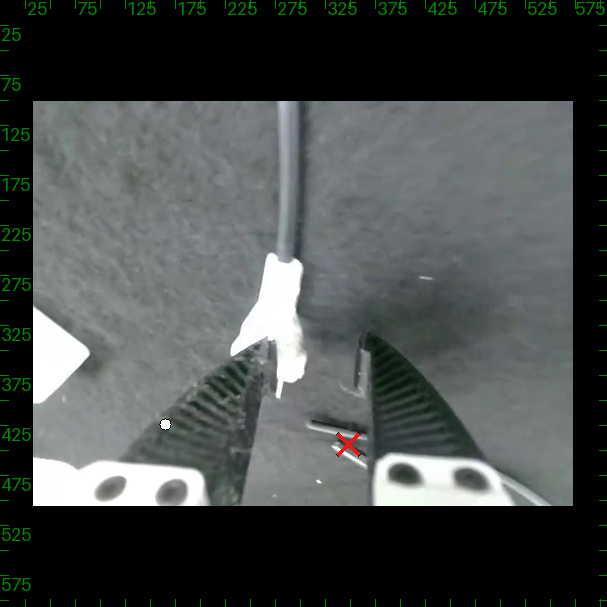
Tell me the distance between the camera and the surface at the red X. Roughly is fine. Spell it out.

seventeen centimetres

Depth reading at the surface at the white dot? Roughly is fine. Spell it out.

nine centimetres

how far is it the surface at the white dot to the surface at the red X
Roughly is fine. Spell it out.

ten centimetres

